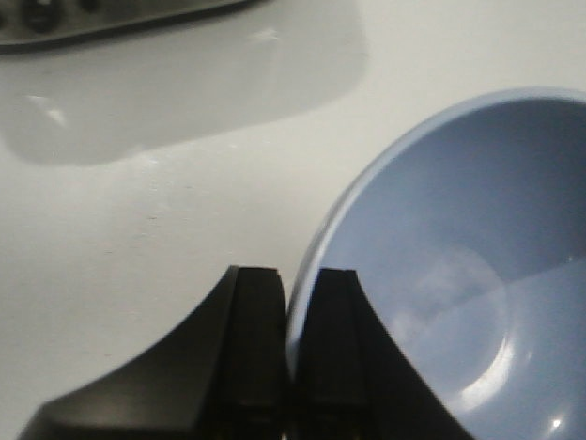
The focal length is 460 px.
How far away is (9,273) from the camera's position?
1.002ft

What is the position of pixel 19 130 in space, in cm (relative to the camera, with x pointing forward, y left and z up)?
(32.7, 19.5, 6.4)

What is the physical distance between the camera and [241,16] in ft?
1.180

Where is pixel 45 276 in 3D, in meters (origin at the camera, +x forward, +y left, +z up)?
(0.306, 0.162, -0.037)

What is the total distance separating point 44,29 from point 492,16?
1.113ft

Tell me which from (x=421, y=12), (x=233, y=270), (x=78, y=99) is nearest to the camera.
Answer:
(x=233, y=270)

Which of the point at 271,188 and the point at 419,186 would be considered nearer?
the point at 419,186

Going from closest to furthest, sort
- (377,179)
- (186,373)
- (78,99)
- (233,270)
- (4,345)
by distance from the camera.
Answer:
(186,373) → (233,270) → (377,179) → (4,345) → (78,99)

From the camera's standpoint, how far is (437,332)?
0.528 feet

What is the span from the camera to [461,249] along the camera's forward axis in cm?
16.1

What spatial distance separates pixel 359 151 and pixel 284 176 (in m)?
0.059

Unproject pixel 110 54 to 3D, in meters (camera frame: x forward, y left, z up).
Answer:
(0.346, 0.138, 0.126)

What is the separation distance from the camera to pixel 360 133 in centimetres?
34.3

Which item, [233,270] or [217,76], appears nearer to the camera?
[233,270]

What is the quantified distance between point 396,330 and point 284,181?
189mm

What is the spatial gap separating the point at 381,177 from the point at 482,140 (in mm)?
33

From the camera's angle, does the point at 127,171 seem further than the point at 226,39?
No

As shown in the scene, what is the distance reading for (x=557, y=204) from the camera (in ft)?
0.507

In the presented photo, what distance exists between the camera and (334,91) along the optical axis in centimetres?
34.9

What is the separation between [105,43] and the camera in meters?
0.347

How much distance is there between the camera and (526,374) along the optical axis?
6.42 inches

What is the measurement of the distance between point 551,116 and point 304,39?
25.9cm

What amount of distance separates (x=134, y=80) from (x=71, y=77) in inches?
1.80
